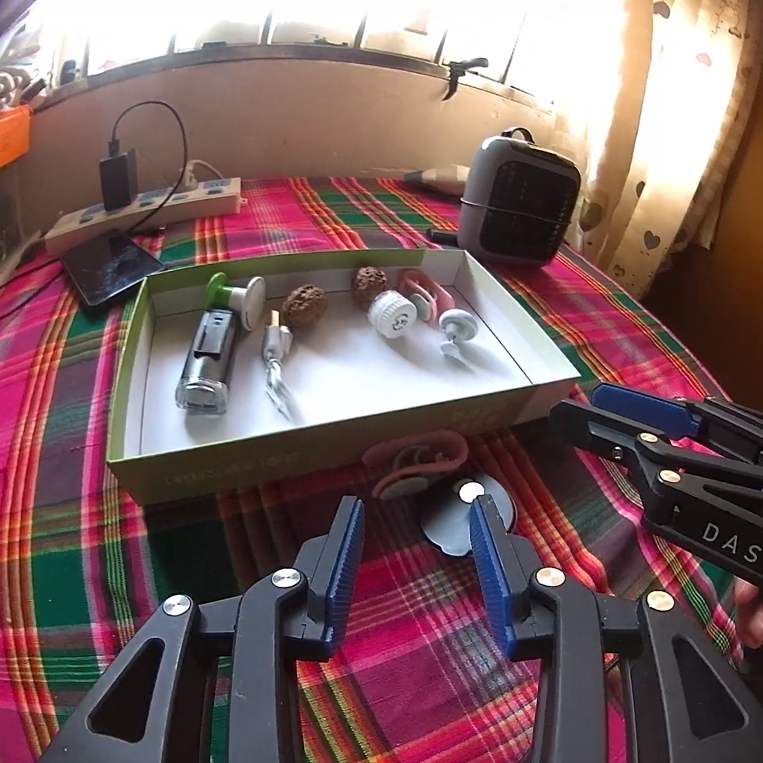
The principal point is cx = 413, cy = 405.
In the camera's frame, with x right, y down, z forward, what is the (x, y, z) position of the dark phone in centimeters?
(-26.6, -12.6, 22.5)
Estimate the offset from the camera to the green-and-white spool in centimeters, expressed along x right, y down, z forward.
(-10.6, -7.0, 19.6)
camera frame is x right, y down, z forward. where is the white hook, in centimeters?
(2.8, -5.3, 23.7)
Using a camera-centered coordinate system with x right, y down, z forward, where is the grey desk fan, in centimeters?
(9.5, -19.9, 30.2)
